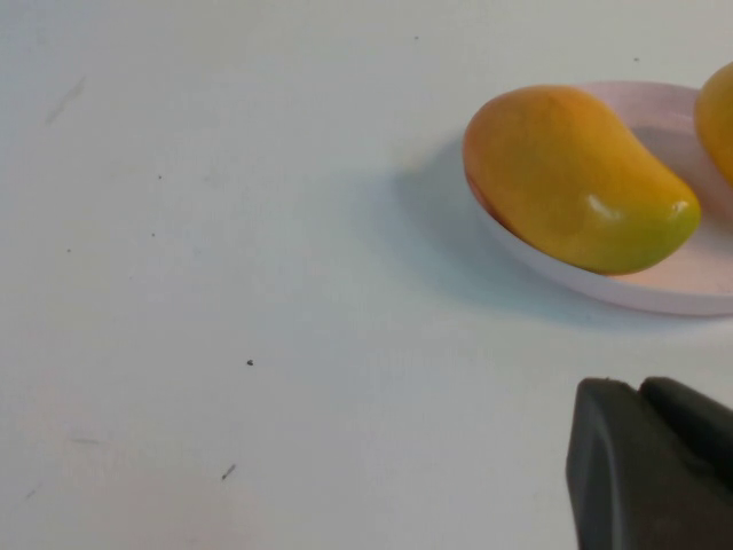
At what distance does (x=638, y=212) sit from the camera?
26.9 centimetres

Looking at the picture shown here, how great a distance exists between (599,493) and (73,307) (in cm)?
27.8

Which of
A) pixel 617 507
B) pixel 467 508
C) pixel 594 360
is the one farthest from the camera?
pixel 594 360

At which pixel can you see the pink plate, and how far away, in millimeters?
(676, 288), 305 millimeters

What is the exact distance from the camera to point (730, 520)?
0.075 meters

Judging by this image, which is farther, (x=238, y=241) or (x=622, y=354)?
(x=238, y=241)

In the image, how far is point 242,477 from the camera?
24.5 cm

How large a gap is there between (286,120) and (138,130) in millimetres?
89

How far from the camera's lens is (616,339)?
0.287m

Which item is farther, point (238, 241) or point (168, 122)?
point (168, 122)

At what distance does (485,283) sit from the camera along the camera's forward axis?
31.5 cm

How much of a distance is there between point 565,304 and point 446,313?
5.2 centimetres

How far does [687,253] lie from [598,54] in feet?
0.727

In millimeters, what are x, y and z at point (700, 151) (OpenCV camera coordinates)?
(186, -73, 384)

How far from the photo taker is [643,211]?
26.8cm

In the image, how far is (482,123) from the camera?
0.318m

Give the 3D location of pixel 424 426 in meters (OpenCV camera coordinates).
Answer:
(0.023, 0.053, 0.259)

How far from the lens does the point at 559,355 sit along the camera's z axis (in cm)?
28.2
